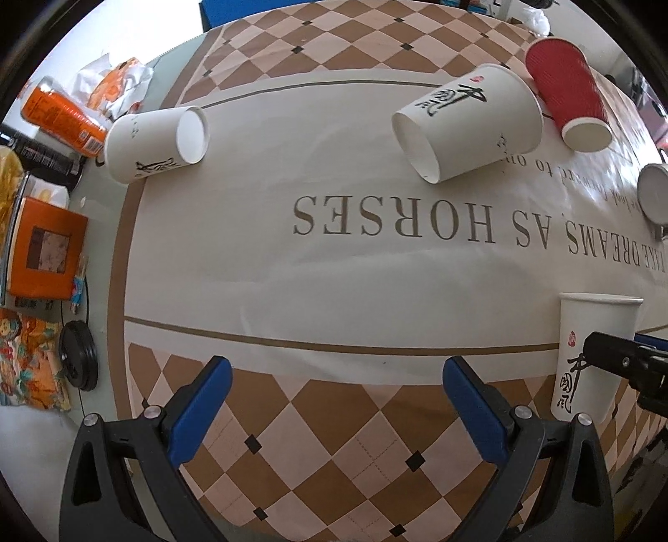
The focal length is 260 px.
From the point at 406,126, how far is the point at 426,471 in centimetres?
23.6

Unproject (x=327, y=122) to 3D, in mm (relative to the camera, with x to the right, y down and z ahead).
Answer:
(-6, -130, 180)

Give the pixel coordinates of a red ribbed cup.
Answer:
[570,94]

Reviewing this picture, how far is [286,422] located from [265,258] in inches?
4.61

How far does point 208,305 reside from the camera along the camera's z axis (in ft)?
0.576

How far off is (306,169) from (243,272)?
8.8 cm

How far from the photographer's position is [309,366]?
6.37 inches

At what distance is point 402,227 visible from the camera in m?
0.164

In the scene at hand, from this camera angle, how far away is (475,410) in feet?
0.251

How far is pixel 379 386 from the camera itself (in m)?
0.155

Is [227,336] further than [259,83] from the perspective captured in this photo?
No

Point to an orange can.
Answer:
(62, 115)

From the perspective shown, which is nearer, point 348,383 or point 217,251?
point 348,383

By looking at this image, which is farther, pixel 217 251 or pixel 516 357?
pixel 217 251

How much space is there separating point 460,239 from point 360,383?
116mm

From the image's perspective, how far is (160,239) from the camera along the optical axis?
18.9cm

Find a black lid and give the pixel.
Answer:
(79, 355)

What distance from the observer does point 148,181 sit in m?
0.201

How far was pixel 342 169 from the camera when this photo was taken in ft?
0.569

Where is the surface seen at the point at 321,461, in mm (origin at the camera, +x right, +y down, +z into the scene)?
(-10, 130, 153)
